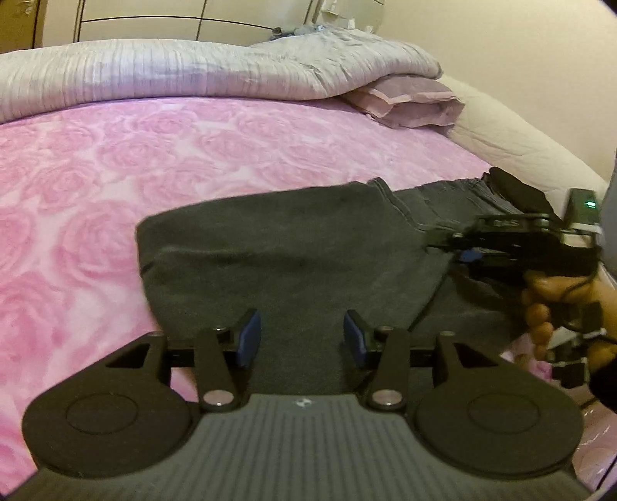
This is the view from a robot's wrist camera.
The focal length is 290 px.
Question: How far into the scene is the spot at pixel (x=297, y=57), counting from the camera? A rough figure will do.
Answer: 74 cm or so.

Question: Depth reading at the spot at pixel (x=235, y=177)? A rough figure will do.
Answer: It's 35 cm away.

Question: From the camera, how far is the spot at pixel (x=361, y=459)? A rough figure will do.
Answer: 4 cm from the camera.

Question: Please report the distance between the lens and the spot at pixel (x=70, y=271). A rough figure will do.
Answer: 17 cm, roughly.

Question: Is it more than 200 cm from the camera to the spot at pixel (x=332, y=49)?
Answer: No.

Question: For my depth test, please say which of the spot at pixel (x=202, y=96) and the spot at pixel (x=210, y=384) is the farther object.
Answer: Farther: the spot at pixel (x=202, y=96)

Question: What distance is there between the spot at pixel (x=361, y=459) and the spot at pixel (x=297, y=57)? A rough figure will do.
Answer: They're about 93 cm apart.

